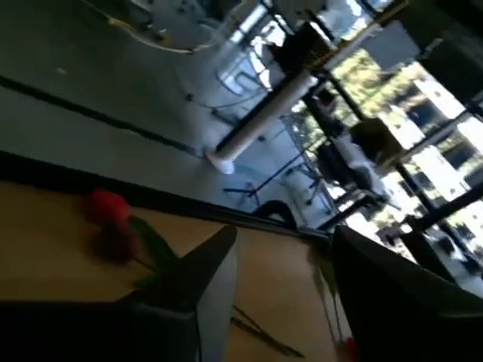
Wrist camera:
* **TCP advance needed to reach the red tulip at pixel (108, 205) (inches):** 8.6
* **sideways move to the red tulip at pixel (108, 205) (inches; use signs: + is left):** 6.2
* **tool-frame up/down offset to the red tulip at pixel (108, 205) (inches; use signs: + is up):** -3.3
